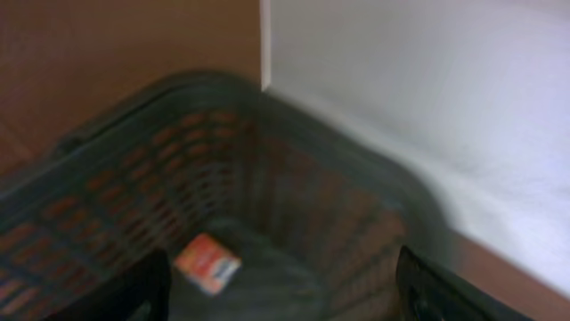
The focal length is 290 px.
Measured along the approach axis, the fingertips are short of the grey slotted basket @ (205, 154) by 0.262 meters.
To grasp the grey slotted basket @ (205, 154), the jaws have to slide left.
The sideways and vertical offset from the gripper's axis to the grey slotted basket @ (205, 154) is 0.102 meters to the left and 0.082 meters down.
